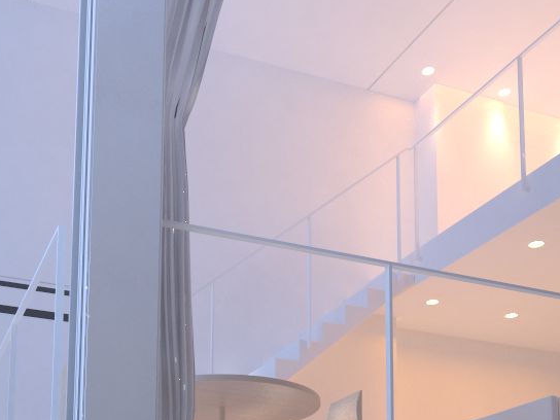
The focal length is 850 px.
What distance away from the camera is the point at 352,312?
3.82m

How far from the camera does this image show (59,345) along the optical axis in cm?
177

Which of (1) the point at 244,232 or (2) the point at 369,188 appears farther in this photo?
(2) the point at 369,188

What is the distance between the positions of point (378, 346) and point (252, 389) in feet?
6.25

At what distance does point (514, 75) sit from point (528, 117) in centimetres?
33

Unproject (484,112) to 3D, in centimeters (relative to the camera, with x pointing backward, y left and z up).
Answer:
(-490, -102, 43)

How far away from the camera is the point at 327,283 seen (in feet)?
14.0

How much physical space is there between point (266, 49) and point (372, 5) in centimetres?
53

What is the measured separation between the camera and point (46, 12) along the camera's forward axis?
165 inches

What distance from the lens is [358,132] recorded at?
472 cm

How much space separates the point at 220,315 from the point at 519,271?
1299mm

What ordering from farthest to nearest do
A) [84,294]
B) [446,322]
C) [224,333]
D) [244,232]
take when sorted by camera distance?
1. [446,322]
2. [244,232]
3. [224,333]
4. [84,294]

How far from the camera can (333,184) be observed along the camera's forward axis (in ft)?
14.8

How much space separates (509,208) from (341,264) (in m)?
1.00

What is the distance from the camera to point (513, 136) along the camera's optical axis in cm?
495

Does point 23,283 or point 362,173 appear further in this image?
point 362,173

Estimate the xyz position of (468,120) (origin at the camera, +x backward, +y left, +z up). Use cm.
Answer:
(-484, -94, 39)

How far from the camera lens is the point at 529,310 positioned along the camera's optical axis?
4.33 meters

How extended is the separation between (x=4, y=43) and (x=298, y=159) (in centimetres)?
144

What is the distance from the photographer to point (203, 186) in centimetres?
418

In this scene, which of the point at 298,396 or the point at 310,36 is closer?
the point at 298,396

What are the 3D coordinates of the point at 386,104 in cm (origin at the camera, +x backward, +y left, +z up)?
(-487, -53, 48)

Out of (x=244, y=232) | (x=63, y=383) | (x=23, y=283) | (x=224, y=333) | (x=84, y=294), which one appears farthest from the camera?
(x=244, y=232)
